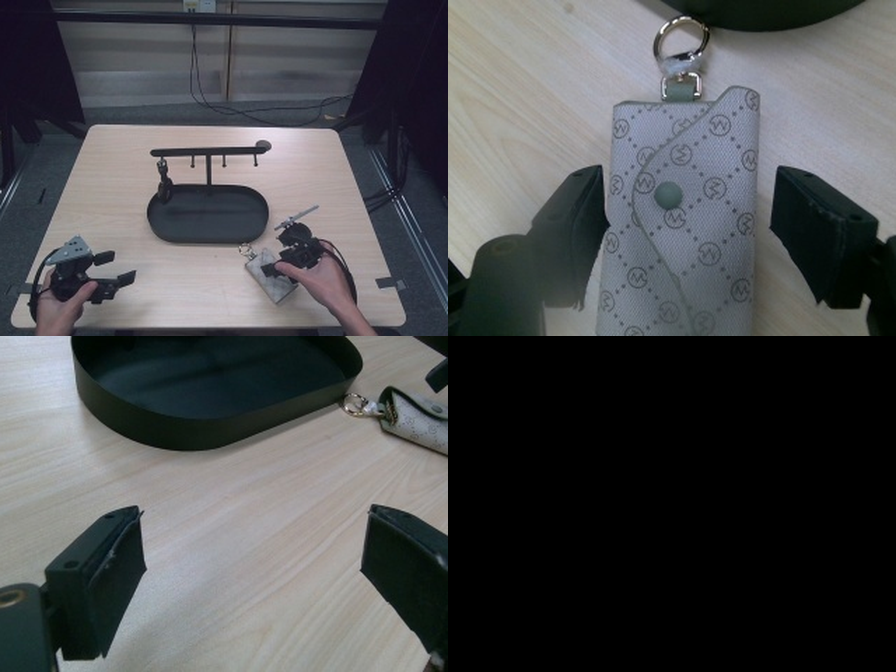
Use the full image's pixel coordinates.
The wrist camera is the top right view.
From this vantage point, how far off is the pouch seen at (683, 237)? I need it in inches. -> 4.5 in or so.
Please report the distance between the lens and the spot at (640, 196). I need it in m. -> The spot at (640, 196) sits about 0.117 m away.
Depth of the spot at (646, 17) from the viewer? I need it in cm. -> Its depth is about 15.5 cm.
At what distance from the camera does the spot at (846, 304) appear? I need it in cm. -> The depth is 7.3 cm.
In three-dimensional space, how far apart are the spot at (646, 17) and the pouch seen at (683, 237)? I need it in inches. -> Roughly 4.4 in in a straight line.
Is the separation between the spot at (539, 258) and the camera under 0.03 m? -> no
